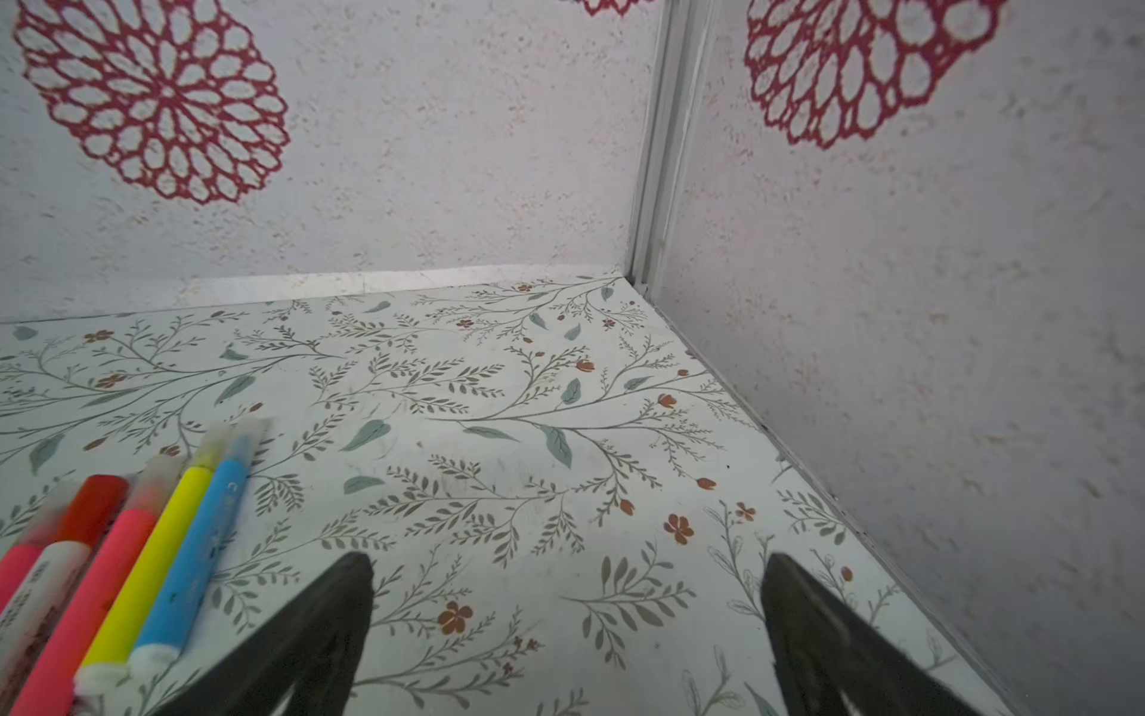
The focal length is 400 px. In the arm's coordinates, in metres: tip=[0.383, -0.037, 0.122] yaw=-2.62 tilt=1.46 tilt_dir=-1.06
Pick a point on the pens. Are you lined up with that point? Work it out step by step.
Pens: at (124, 558)
Where the gripper would land if lowered vertically: below the picture
Offset right in the picture ≈ -0.205 m
Offset up in the picture ≈ 0.059 m
Picture right, in the arm's axes = (cos(yaw), sin(yaw)) = (cos(-2.62), sin(-2.62)) = (-0.867, -0.498)
Picture up, in the arm's axes = (-sin(yaw), cos(yaw)) = (0.498, -0.867)
Move = offset right * picture right + offset up * picture up = -0.205 * (-0.867, -0.498) + 0.059 * (0.498, -0.867) = (0.207, 0.051) m
Goal = tip + move = (0.383, -0.037) + (0.207, 0.051) = (0.590, 0.014) m
Length of the move = sqrt(0.207^2 + 0.051^2) = 0.213 m
Lined up (within 0.02 m)? 0.213 >= 0.02, so no
